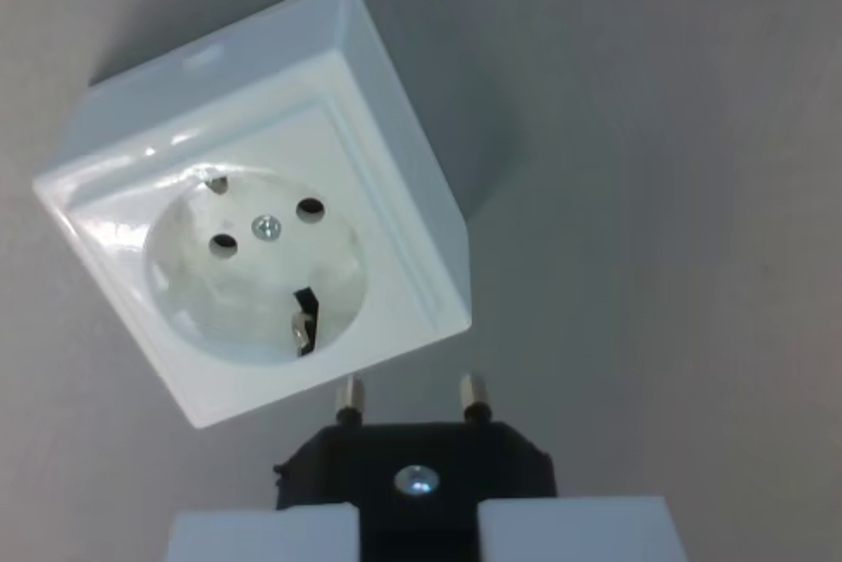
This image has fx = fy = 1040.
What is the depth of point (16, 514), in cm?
28.2
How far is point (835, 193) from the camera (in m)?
0.238
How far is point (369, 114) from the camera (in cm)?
17.7
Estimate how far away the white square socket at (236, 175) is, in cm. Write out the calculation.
True size ≈ 7.4 cm
Edges: (179, 48), (328, 380)
Apparent size = sqrt((328 - 179)^2 + (380 - 48)^2) = 364 px
Depth = focal length * true size / apparent size = 1040 * 7.4 / 364 = 21.1 cm
